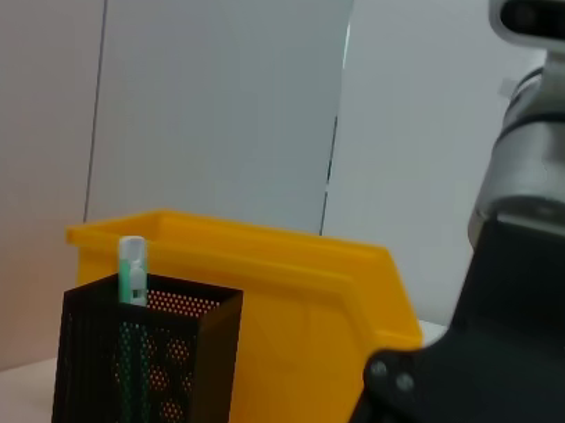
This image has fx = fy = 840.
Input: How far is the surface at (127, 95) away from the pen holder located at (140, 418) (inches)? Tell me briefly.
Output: Straight line: 13.1 inches.
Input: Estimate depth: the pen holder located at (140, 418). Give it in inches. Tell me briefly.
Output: Maybe 16.2 inches.
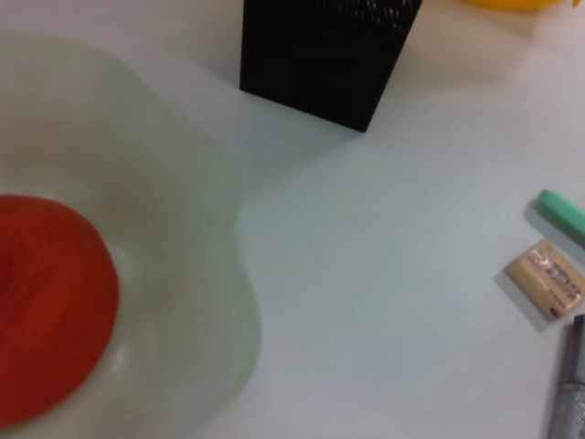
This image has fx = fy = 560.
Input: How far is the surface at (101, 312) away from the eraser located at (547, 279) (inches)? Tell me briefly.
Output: Straight line: 7.7 inches.
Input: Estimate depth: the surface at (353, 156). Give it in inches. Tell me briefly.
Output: Maybe 11.4 inches.
